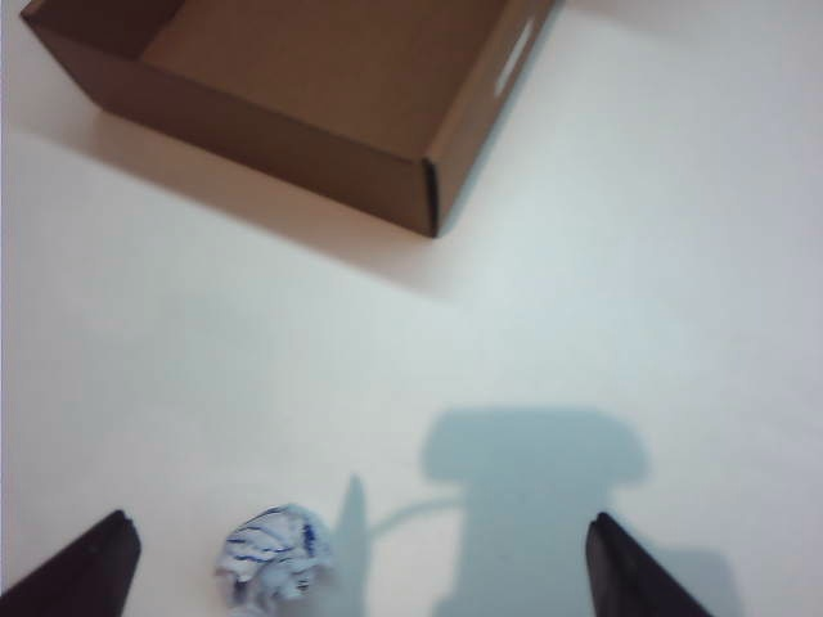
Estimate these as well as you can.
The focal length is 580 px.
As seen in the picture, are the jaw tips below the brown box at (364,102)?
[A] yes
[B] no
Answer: A
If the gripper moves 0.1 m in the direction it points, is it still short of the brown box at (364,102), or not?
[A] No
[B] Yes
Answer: B
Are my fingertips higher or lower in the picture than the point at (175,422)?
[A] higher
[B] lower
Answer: B
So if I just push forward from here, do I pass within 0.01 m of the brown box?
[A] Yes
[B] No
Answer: B
